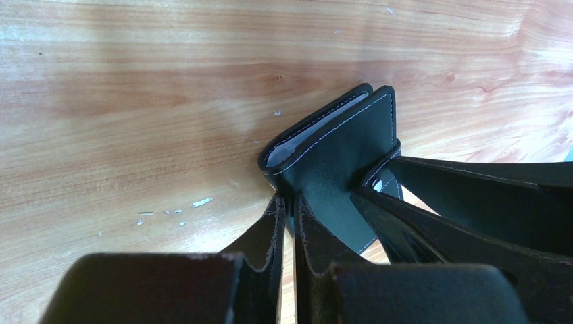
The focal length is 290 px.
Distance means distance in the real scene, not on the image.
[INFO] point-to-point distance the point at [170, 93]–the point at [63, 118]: 3 centimetres
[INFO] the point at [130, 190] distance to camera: 11 centimetres
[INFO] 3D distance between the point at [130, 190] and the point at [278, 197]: 6 centimetres
